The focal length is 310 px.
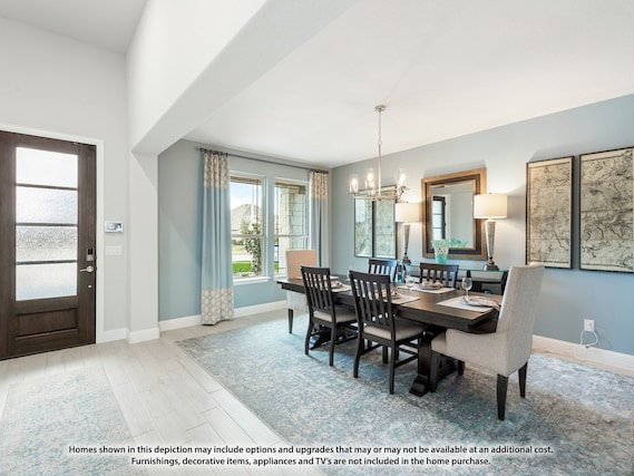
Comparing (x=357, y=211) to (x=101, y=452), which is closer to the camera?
(x=101, y=452)

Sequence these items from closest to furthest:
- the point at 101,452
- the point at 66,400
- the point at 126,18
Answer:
1. the point at 101,452
2. the point at 66,400
3. the point at 126,18

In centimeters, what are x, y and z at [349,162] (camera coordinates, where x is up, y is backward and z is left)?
(141, -586, -60)

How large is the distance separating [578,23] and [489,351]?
229cm

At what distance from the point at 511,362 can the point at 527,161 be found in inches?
102

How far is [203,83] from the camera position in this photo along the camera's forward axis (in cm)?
197

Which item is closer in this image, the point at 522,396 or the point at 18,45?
the point at 522,396

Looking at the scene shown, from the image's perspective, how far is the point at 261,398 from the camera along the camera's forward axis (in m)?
2.47

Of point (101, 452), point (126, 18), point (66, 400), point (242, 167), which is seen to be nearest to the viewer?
point (101, 452)

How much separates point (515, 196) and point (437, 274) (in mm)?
1366

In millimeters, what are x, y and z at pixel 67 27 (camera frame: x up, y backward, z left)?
(2176, -3182, 2582)

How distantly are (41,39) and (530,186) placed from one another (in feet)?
18.3

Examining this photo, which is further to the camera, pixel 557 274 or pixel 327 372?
pixel 557 274

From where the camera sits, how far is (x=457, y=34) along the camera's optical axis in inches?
86.9

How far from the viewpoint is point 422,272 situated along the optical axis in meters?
3.77

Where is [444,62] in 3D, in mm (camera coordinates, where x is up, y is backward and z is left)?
(1420, -2563, -1028)

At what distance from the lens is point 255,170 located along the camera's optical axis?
518 cm

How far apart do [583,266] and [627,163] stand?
3.50 ft

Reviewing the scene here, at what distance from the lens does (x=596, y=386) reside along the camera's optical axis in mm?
2719

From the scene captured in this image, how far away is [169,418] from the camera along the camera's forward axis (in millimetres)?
2192

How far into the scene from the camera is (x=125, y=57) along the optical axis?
12.3ft

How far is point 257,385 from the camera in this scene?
269cm

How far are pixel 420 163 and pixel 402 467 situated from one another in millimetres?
4017
